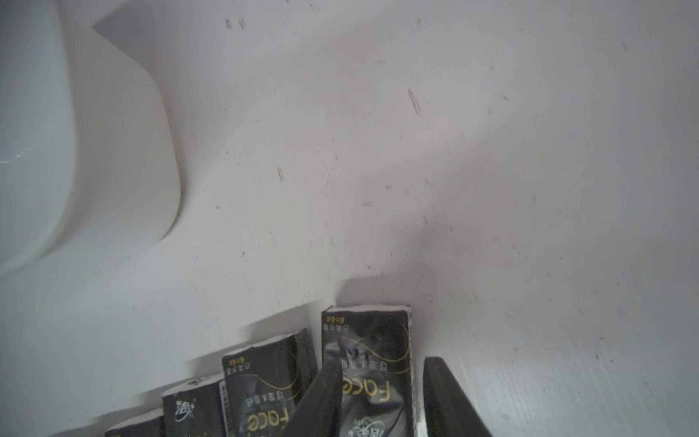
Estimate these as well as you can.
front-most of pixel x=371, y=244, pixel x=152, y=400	pixel x=371, y=244
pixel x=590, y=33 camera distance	12.9 centimetres
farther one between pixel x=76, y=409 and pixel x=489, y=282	pixel x=76, y=409
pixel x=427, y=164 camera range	14.1 centimetres
